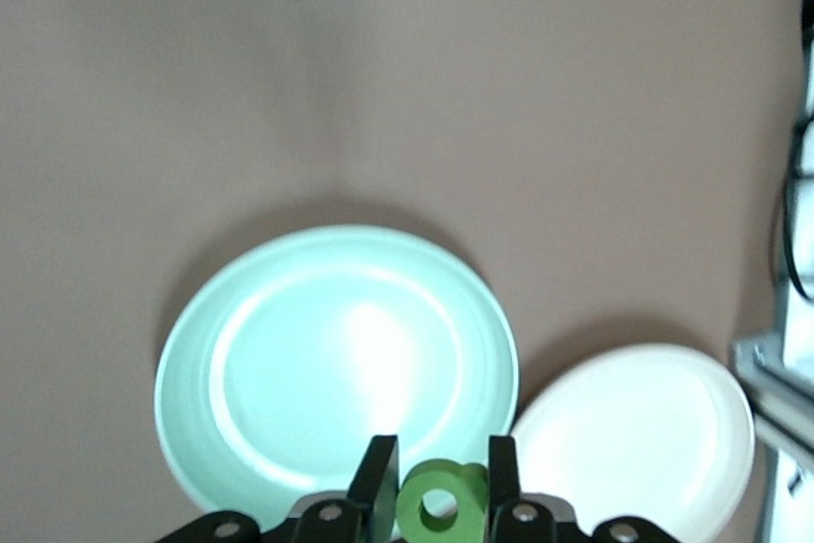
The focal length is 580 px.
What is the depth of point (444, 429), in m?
0.365
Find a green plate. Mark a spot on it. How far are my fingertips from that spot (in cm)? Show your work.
Where the fingertips would meet: pixel (442, 486), depth ≈ 16.4 cm
Green plate: pixel (336, 336), depth ≈ 33.1 cm
Forward = object depth - fingertip depth = 33.1 - 16.4 = 16.7 cm
Right of the fingertips ≈ -7.1 cm
Down from the fingertips ≈ -2.4 cm
Total distance = √(forward² + right² + down²) = √(16.7² + (-7.1)² + (-2.4)²) = 18.3 cm
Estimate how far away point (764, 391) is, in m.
0.389
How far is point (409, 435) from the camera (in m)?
0.362
